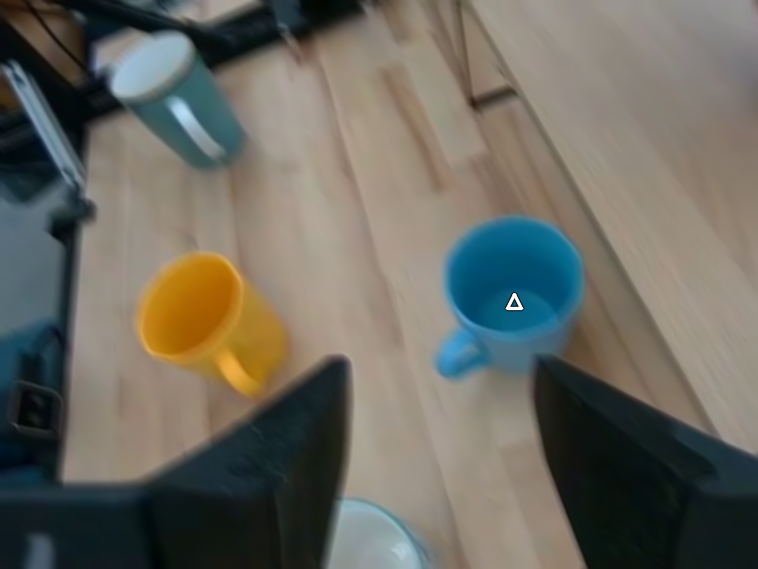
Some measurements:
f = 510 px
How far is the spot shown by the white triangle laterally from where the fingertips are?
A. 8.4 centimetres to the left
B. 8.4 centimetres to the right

B. 8.4 centimetres to the right

